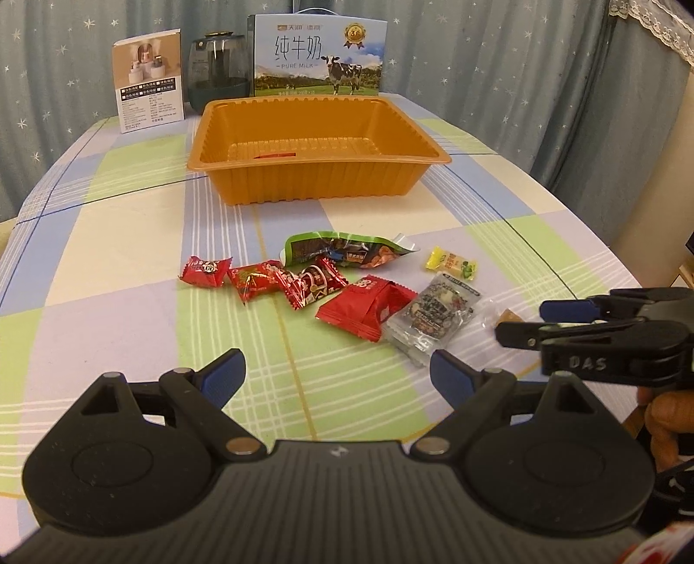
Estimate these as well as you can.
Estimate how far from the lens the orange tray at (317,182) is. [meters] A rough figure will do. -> 0.33 meters.
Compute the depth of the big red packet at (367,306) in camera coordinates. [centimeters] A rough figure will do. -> 22 centimeters.
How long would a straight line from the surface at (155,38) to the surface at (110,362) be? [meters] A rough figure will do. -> 0.55 meters.
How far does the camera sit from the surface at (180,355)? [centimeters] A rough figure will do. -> 20 centimeters.
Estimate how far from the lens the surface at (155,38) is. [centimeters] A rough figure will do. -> 39 centimeters.
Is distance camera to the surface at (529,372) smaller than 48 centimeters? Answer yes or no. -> Yes.
